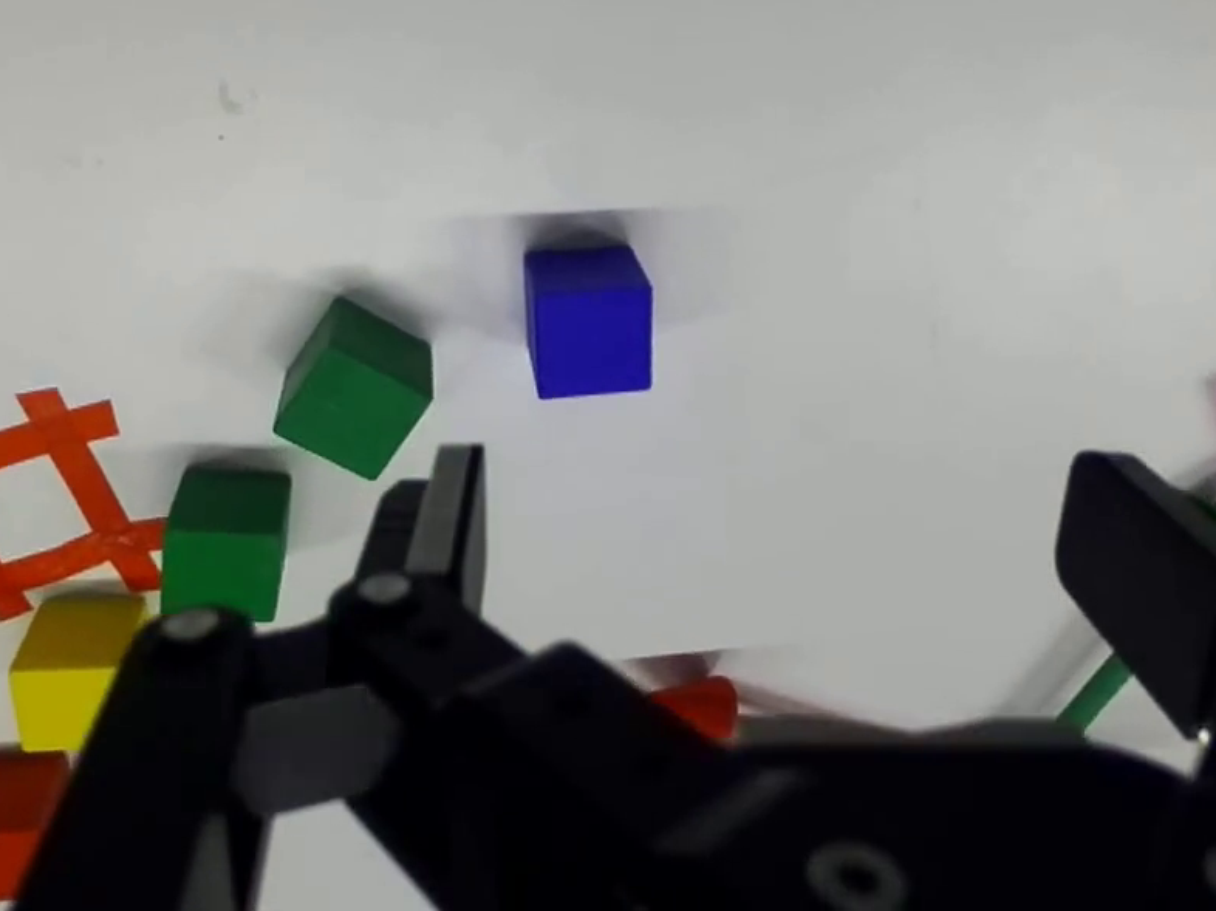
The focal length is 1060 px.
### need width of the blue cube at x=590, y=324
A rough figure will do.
2 inches

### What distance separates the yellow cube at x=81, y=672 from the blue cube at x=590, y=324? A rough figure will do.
11 inches

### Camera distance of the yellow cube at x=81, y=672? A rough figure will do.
19 inches

